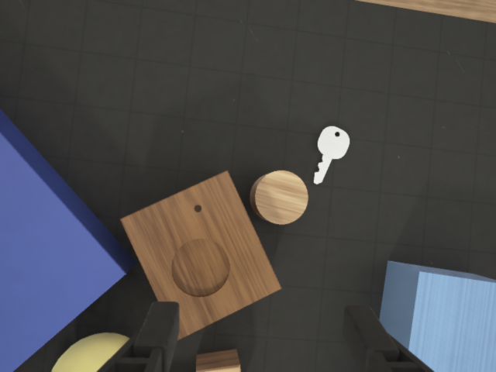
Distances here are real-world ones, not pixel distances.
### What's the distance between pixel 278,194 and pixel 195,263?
About 71 millimetres.

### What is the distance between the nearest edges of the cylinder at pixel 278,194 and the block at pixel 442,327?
About 82 millimetres.

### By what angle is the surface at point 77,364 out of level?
About 50 degrees.

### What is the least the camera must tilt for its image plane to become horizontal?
About 7 degrees.

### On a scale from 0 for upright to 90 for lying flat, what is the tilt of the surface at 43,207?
About 90 degrees.

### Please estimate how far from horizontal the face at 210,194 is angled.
About 0 degrees.

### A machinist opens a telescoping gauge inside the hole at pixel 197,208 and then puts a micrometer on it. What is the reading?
About 4 millimetres.

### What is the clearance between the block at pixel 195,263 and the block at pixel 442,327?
About 90 millimetres.

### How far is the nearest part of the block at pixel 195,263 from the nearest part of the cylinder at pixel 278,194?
About 9 millimetres.

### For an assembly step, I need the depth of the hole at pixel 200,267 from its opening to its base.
About 3 millimetres.

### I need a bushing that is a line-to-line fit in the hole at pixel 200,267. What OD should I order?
About 35 millimetres.

